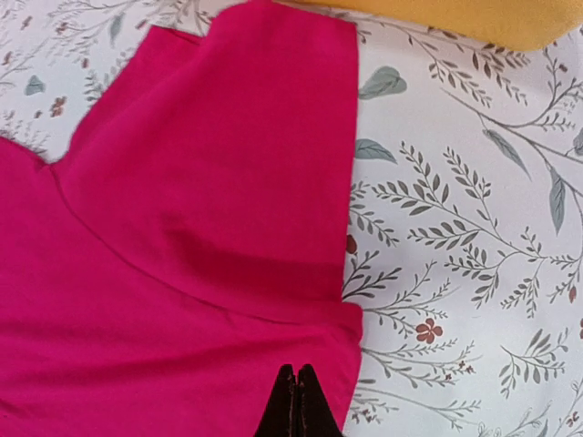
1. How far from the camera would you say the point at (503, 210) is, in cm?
14.4 centimetres
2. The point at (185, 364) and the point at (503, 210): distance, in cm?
19.2 centimetres
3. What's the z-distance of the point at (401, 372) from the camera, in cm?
14.4 centimetres
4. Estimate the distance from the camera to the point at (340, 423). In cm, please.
14.4 centimetres
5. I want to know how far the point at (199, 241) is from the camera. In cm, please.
15.0 centimetres
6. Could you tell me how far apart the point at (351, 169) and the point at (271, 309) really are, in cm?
7.8 centimetres
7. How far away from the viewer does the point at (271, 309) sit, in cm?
14.5 centimetres
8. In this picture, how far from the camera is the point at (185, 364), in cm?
14.8 centimetres
